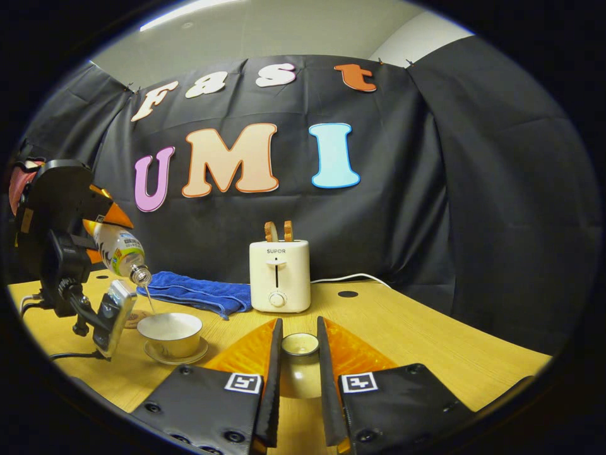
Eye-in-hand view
The vector from the lid @ [300, 344] to the cup @ [170, 333] has a length of 198 mm.
The vector from the table @ [434, 354] to the spot at [181, 175] has a length of 991 mm.
The vector from the spot at [383, 208] to the spot at [254, 95] has a length of 838 mm.
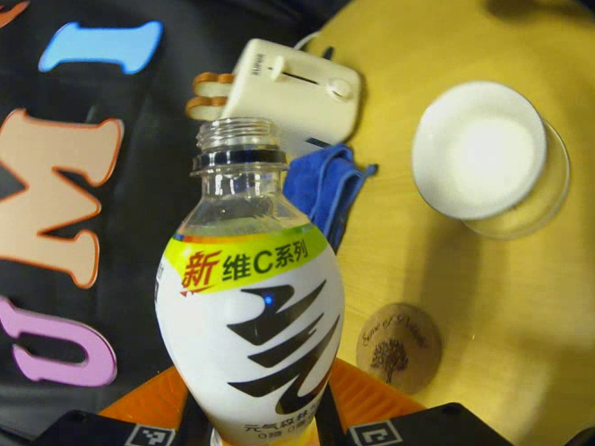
The vector from the spot at [354, 227] to the spot at [199, 398] has a length of 191 mm.
The vector from the spot at [478, 294] to the spot at [219, 304] has a length of 131 mm.
The vector from the spot at [113, 414] to the spot at [241, 358] has a length of 59 mm.
